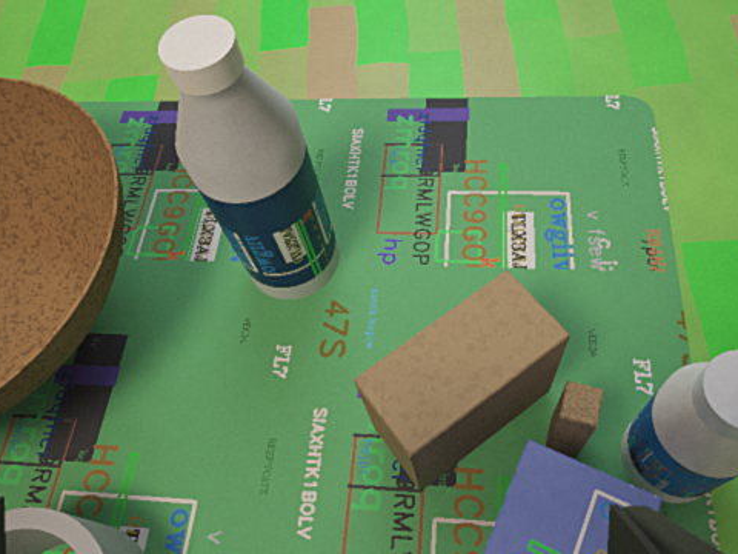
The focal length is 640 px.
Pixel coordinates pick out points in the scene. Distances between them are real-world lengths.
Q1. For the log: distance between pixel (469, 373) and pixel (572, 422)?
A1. 5cm.

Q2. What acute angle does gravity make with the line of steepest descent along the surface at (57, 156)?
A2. 37 degrees.

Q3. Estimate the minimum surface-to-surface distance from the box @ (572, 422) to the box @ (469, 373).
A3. 1cm.

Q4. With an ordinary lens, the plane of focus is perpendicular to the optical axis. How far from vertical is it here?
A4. 61 degrees.

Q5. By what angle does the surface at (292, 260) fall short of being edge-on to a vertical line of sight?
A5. 0 degrees.

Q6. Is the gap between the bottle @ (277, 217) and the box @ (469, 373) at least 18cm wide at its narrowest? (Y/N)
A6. N.

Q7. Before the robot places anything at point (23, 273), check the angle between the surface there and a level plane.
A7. 0 degrees.

